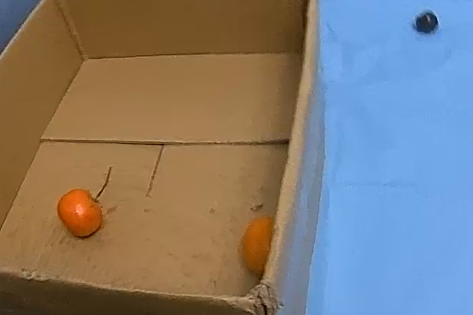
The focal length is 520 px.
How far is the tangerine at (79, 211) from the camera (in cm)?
43.5
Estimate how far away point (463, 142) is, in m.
0.441
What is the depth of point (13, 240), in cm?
44.6
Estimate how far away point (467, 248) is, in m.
0.379
